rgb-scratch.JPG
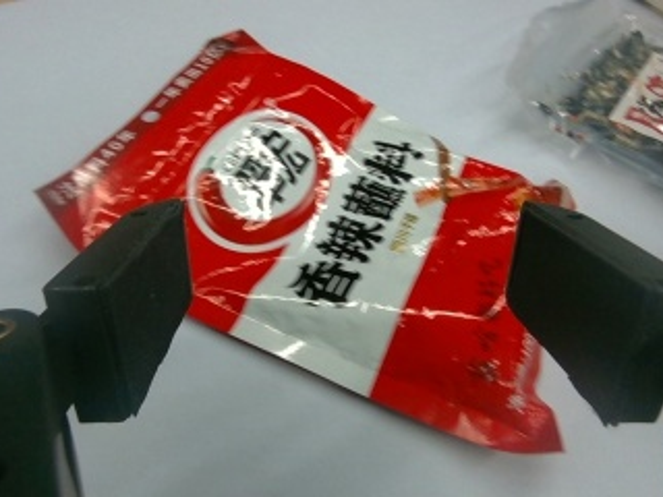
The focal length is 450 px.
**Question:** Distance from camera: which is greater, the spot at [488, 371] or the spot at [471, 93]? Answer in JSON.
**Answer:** {"value": "spot at [471, 93]"}

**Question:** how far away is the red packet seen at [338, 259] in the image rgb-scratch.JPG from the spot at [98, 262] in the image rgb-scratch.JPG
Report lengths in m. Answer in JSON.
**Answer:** {"value_m": 0.127}

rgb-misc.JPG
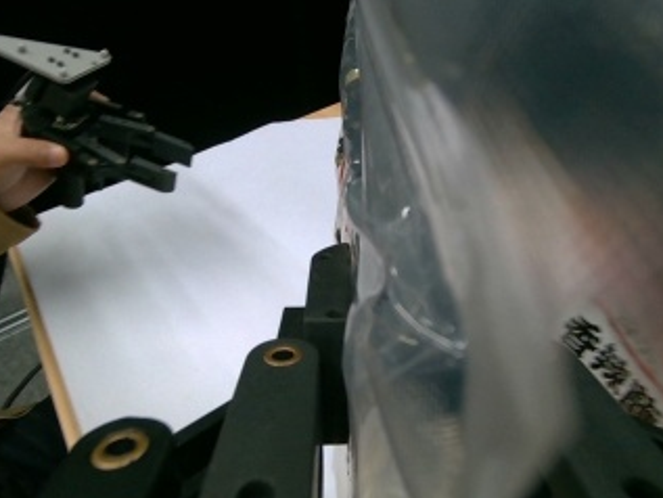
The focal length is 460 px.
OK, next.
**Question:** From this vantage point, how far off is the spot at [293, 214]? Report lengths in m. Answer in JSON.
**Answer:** {"value_m": 0.578}

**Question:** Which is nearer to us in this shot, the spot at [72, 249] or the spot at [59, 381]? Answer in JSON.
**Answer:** {"value": "spot at [59, 381]"}

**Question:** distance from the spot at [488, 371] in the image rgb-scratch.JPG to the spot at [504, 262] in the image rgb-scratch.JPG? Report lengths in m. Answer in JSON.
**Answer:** {"value_m": 0.050}

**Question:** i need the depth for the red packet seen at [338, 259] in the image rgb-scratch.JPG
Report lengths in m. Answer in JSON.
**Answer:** {"value_m": 0.196}

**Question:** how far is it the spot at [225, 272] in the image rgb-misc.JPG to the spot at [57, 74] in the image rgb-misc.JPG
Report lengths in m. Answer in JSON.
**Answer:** {"value_m": 0.240}

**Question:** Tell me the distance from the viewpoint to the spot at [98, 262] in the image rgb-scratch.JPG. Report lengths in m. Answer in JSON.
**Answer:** {"value_m": 0.077}

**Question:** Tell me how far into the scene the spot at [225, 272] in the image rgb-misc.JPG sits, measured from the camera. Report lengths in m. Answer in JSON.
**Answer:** {"value_m": 0.511}

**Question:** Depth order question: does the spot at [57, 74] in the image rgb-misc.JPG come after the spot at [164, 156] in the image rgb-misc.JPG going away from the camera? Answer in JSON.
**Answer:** {"value": false}

